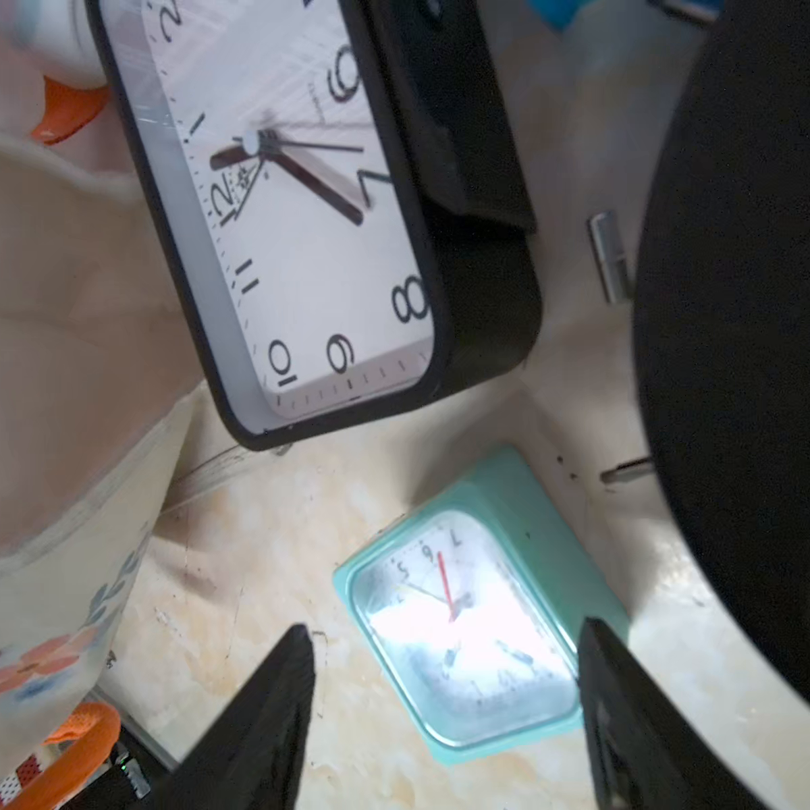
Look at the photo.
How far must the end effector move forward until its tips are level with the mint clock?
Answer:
0.015 metres
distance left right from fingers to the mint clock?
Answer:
right: 0.008 metres
